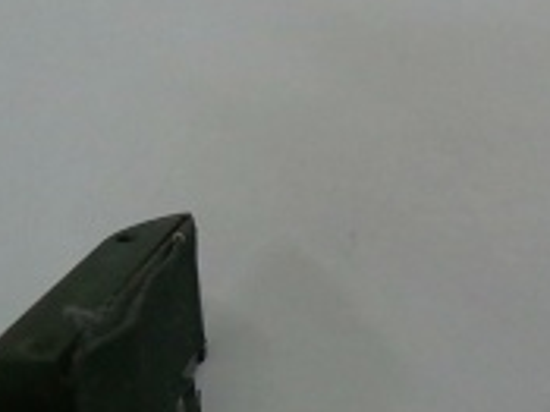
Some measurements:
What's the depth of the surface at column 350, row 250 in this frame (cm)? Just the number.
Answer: 11.0
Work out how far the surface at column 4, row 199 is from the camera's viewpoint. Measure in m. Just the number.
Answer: 0.125
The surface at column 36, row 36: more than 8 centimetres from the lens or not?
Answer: yes
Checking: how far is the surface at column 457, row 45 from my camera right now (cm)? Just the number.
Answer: 12.9
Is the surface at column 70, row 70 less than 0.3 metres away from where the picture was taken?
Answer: yes
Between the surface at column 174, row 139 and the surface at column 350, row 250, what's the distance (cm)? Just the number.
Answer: 3.8
